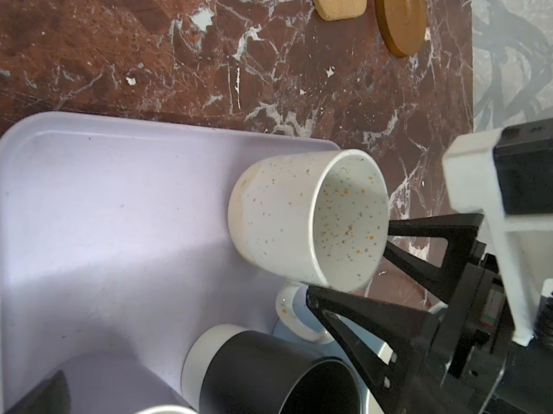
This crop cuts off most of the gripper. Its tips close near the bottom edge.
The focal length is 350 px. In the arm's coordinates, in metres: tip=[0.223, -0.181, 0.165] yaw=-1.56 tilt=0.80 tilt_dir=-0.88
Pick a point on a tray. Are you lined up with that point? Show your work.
Tray: pixel (89, 212)
Where the gripper would land if lowered straight down: (76, 288)
Offset right in the picture ~ 0.007 m
Offset up in the picture ~ 0.044 m
Picture right, in the arm's axes = (cos(yaw), sin(yaw)) = (cos(-1.56), sin(-1.56)) = (0.011, -1.000)
Picture up, in the arm's axes = (-sin(yaw), cos(yaw)) = (1.000, 0.011)
Move = offset right * picture right + offset up * picture up = 0.007 * (0.011, -1.000) + 0.044 * (1.000, 0.011) = (0.044, -0.007) m
Target = tip + move = (0.223, -0.181) + (0.044, -0.007) = (0.267, -0.188) m
Distance to move = sqrt(0.044**2 + (-0.007)**2) = 0.045 m
Lined up (within 0.02 m)? 0.045 >= 0.02, so no
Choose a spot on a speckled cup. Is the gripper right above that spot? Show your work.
Speckled cup: pixel (306, 217)
Where the gripper would land if lowered straight down: (76, 288)
Offset right in the picture ~ 0.106 m
Offset up in the picture ~ 0.041 m
Picture right, in the arm's axes = (cos(yaw), sin(yaw)) = (cos(-1.56), sin(-1.56)) = (0.011, -1.000)
Picture up, in the arm's axes = (-sin(yaw), cos(yaw)) = (1.000, 0.011)
Move = offset right * picture right + offset up * picture up = 0.106 * (0.011, -1.000) + 0.041 * (1.000, 0.011) = (0.042, -0.106) m
Target = tip + move = (0.223, -0.181) + (0.042, -0.106) = (0.265, -0.287) m
Distance to move = sqrt(0.042**2 + (-0.106)**2) = 0.114 m
Lined up (within 0.02 m)? 0.114 >= 0.02, so no
